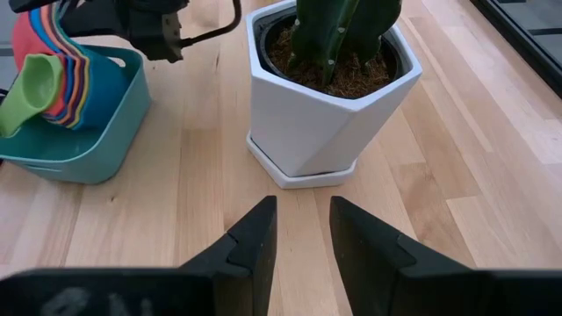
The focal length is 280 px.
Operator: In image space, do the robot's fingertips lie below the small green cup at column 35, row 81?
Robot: Yes.
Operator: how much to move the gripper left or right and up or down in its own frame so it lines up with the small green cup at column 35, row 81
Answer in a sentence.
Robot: To center the small green cup at column 35, row 81 on the tool axis, the gripper moves 0.225m to the left and 0.031m up.
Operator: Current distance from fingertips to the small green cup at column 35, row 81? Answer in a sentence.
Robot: Distance from the claw tips to the small green cup at column 35, row 81 is estimated at 0.276m.
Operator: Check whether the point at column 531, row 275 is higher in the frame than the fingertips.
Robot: No.
